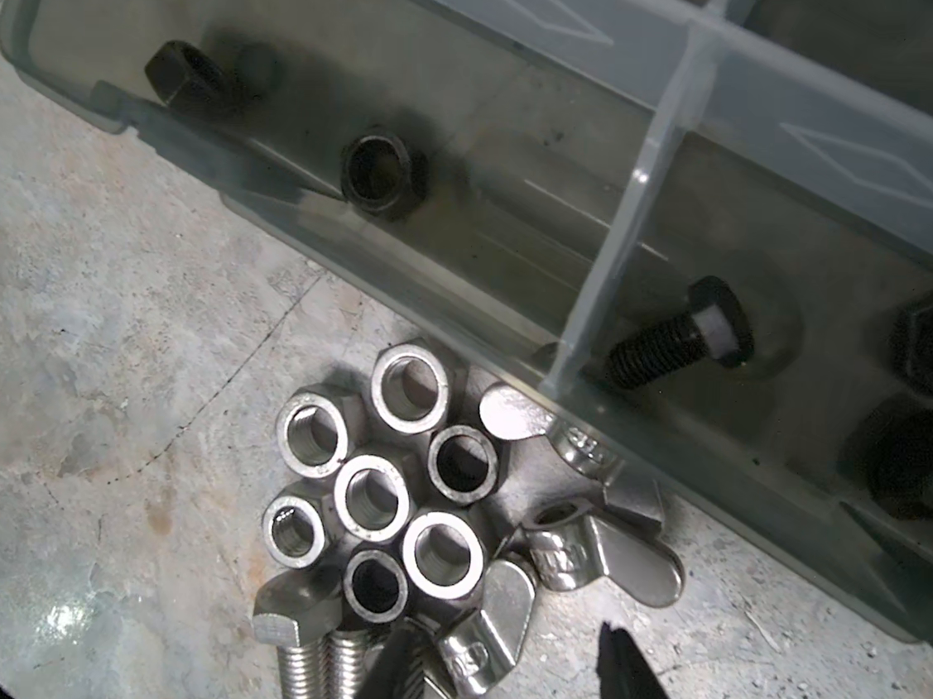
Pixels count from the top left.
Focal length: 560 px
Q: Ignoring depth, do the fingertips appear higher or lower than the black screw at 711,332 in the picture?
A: Lower
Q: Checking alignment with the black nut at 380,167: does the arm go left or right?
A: left
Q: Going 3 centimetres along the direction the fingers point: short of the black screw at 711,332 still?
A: Yep
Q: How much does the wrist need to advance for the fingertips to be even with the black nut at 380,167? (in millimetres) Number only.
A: 96
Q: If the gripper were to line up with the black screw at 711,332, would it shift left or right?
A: right
